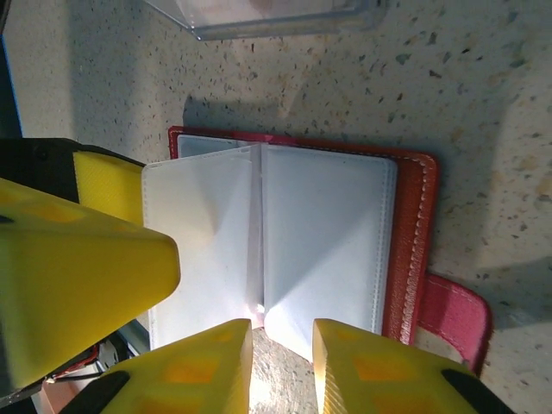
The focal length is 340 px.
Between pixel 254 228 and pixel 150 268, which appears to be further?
pixel 254 228

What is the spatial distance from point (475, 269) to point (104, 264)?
0.105 m

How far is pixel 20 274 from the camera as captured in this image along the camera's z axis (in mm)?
64

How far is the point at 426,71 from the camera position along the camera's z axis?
0.103m

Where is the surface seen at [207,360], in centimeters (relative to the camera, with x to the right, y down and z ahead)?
(-1.4, 3.1, 7.0)

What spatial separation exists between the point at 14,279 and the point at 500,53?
12.6 centimetres

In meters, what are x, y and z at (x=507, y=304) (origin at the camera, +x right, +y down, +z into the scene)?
(0.069, 0.028, 0.100)

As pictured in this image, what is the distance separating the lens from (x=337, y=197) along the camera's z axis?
124 millimetres

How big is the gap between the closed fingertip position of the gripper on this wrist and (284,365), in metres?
0.102

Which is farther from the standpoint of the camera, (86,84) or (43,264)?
(86,84)

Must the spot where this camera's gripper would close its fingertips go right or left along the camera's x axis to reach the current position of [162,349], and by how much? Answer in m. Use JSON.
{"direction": "left", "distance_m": 0.026}

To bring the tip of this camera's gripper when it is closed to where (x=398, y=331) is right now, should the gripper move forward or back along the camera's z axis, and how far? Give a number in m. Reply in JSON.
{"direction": "forward", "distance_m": 0.028}

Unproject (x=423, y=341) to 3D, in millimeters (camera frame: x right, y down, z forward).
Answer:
(53, 47, 121)

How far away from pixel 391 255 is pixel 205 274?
69 mm

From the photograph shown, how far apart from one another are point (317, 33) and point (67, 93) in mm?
321

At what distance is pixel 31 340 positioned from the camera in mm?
67

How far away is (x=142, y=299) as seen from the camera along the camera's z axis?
8.3 centimetres

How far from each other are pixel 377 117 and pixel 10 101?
65.3cm

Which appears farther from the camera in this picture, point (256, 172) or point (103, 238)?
point (256, 172)

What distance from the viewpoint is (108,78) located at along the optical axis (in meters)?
0.266

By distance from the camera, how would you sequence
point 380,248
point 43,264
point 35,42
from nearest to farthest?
point 43,264 → point 380,248 → point 35,42

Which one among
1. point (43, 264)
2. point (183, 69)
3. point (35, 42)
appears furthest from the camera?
point (35, 42)

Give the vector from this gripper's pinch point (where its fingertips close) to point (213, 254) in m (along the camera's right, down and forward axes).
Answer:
(-0.026, -0.018, 0.037)

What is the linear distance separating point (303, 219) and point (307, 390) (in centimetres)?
9.6

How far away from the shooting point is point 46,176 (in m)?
0.136

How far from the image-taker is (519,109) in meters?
0.089

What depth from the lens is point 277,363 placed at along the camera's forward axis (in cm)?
18.6
